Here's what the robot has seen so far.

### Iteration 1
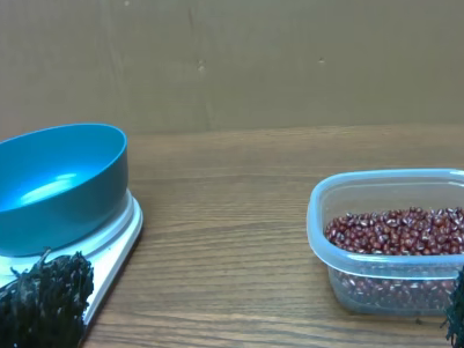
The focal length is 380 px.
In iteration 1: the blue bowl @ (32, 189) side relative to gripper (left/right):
left

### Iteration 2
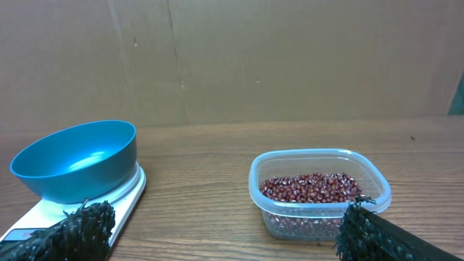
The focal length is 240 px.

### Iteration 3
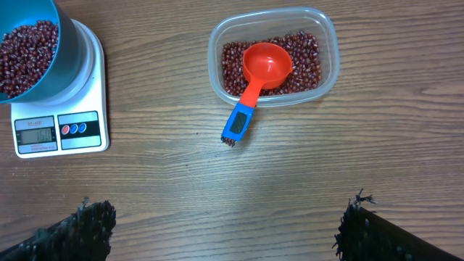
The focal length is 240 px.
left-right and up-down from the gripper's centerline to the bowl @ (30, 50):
300 mm left / 34 mm up

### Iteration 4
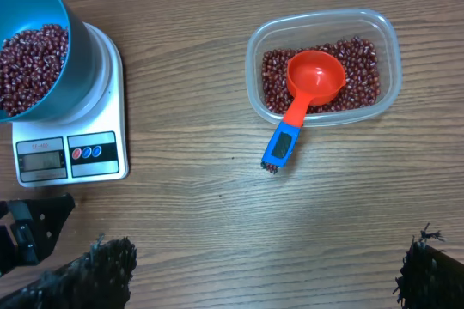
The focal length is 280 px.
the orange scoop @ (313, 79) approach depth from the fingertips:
268 mm
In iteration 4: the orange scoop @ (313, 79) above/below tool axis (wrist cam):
13 mm up
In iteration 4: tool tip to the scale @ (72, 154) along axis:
259 mm

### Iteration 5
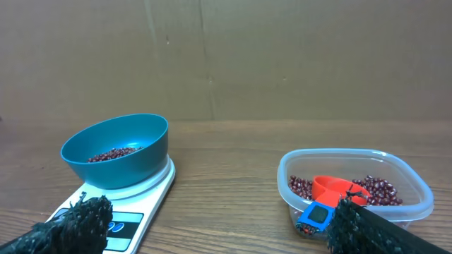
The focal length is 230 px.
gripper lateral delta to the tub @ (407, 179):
219 mm right
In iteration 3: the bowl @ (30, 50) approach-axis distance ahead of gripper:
290 mm
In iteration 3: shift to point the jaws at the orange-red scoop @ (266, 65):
50 mm right / 15 mm up
